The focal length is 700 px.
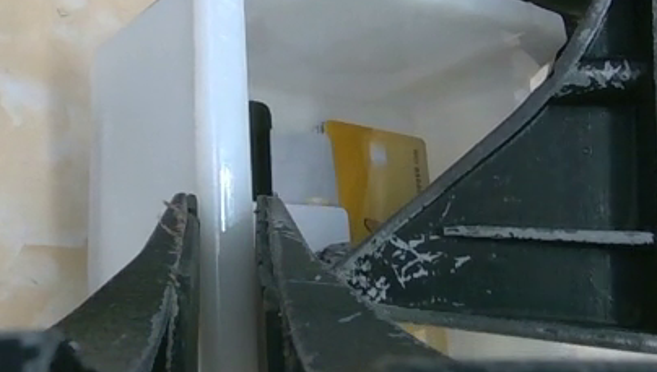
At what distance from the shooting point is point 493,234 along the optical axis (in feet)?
0.566

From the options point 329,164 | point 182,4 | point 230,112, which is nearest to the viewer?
point 230,112

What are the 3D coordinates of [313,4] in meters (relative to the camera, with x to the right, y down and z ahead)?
(-0.005, -0.051, 0.196)

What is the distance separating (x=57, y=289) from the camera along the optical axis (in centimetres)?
18.3

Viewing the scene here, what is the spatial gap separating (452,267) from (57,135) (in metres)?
0.118

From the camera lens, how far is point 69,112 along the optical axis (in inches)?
8.18

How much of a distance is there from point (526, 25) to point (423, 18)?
0.131 feet

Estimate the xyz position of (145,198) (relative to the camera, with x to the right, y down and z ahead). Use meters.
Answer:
(-0.046, 0.003, 0.173)

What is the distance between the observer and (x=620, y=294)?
0.551ft

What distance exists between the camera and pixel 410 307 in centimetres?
17.4

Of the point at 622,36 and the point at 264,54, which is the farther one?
the point at 264,54

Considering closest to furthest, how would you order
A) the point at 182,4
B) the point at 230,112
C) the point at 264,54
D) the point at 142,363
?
the point at 142,363, the point at 230,112, the point at 182,4, the point at 264,54

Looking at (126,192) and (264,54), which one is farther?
(264,54)

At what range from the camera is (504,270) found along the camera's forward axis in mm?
173

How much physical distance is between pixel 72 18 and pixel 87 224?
2.92 inches

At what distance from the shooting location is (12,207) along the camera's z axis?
0.184m

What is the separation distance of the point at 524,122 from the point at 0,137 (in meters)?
0.140

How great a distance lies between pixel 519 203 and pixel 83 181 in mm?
120

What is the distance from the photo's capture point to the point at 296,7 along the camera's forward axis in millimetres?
195

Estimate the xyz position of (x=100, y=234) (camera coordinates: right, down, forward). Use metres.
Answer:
(-0.063, 0.014, 0.190)

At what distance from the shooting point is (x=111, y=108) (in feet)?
0.644

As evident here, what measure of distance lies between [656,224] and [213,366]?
0.102m

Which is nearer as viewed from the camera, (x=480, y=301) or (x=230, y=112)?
(x=230, y=112)
